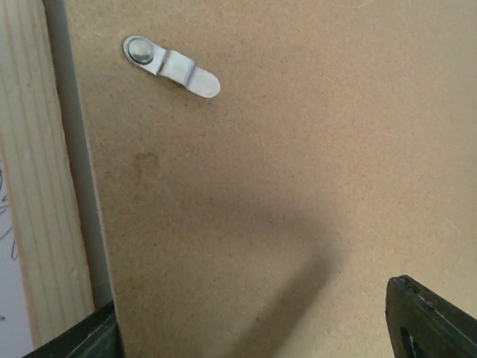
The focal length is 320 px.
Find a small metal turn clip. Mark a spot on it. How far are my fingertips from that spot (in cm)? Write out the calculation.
Where the fingertips would meet: at (275, 294), depth ≈ 9.5 cm
Small metal turn clip: at (164, 63), depth ≈ 10.9 cm
Ahead = object depth - fingertip depth = 10.9 - 9.5 = 1.4 cm
Right of the fingertips ≈ -3.8 cm
Down from the fingertips ≈ -7.4 cm
Distance = √(ahead² + right² + down²) = √(1.4² + (-3.8)² + (-7.4)²) = 8.4 cm
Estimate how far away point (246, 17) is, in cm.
12.7
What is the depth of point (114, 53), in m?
0.102
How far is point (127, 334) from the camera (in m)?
0.074
